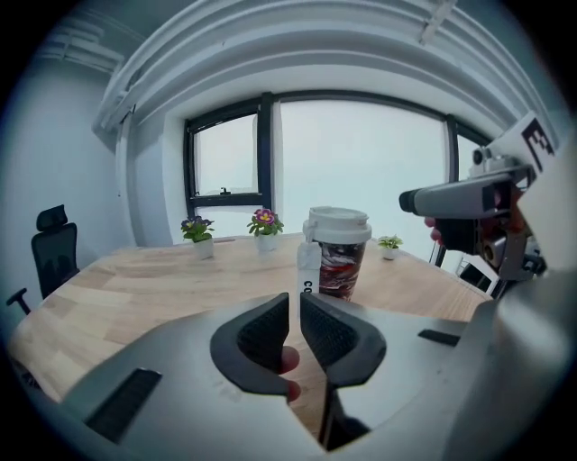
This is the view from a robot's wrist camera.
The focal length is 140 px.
At what distance from the camera does pixel (276, 253) appear, in cm?
Answer: Roughly 48.2 centimeters.
Quick one: depth of pixel (226, 122), in cm?
Answer: The depth is 98.1 centimeters.
Can you tell how far pixel (207, 223) is from the camera, in cm?
Answer: Roughly 41.8 centimeters.
